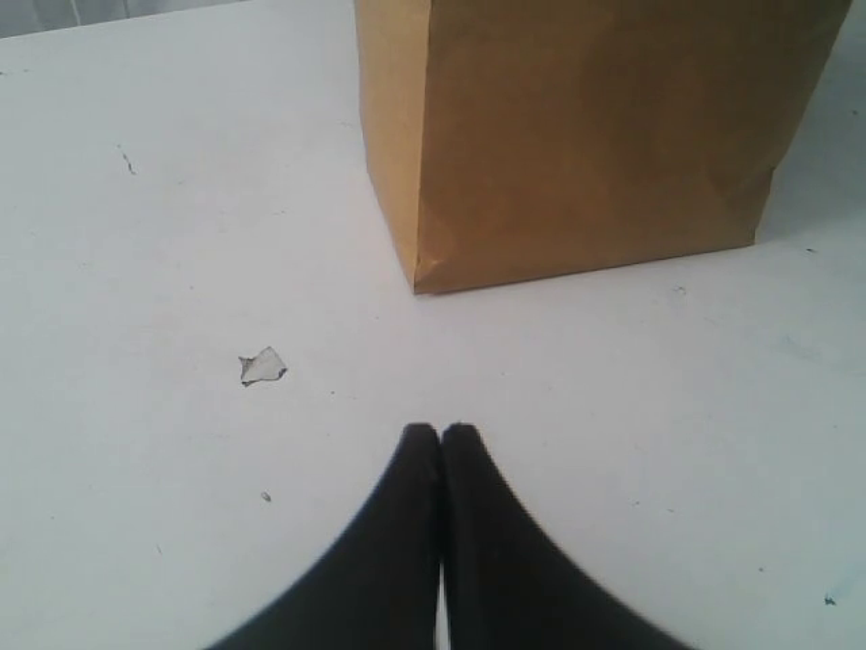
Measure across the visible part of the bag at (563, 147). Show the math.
True size ≈ 22.3 cm
Edge pixels: (367, 147), (788, 147)
Apparent size = 788 − 367 = 421 px
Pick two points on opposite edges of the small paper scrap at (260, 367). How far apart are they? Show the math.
True size ≈ 1.9 cm
Edge pixels: (241, 374), (282, 360)
Apparent size = √((282 − 241)² + (374 − 360)²) = 43 px
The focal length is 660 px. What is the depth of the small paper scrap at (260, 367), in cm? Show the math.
Distance from the camera = focal length × true size / apparent size = 660 × 1.9 / 43 = 29.2 cm
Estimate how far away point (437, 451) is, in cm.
10.4
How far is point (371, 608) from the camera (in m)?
0.065
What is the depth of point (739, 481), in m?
0.265
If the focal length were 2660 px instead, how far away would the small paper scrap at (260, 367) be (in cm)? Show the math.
Distance from the camera = focal length × true size / apparent size = 2660 × 1.9 / 43 = 117.5 cm
